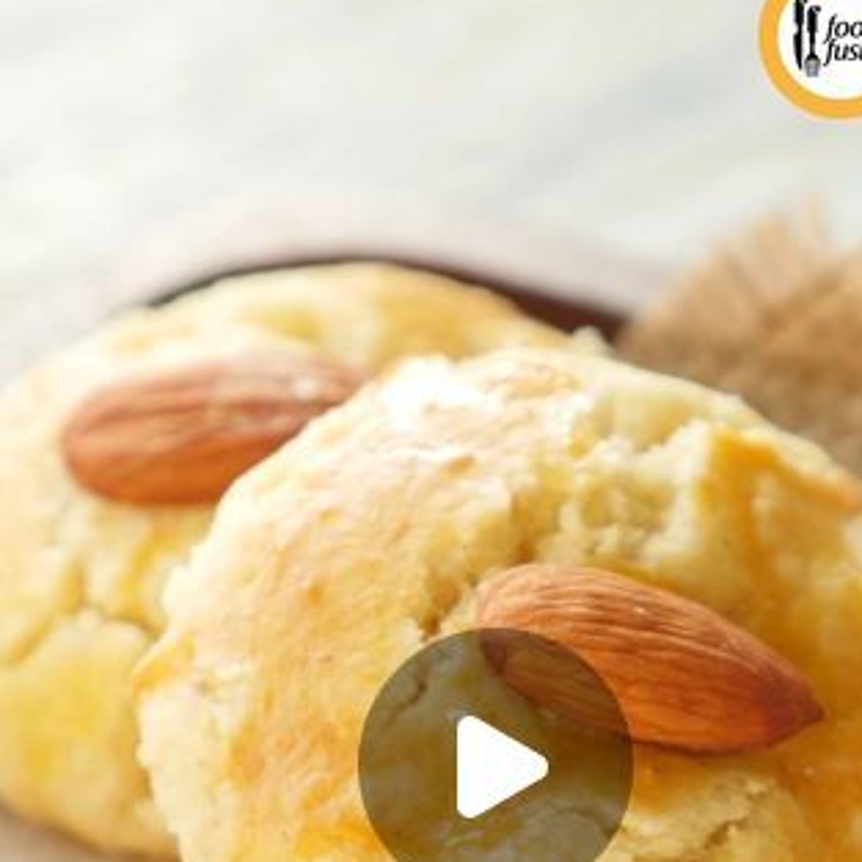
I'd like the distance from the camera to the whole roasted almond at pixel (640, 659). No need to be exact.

It's about 10 inches away.

